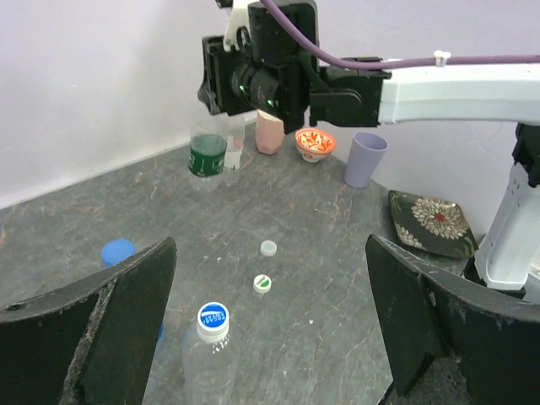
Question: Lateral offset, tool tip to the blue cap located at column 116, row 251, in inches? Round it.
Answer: 6 inches left

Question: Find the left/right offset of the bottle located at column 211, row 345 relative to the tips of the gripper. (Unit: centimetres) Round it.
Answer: 6 centimetres left

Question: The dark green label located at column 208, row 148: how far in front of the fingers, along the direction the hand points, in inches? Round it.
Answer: 14 inches

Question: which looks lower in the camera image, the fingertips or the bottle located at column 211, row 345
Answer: the bottle located at column 211, row 345

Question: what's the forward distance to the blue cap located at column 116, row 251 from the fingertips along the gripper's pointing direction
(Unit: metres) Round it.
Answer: 0.10 metres

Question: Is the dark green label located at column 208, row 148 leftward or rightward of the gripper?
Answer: left

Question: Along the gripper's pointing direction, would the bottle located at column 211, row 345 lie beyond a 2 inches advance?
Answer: no

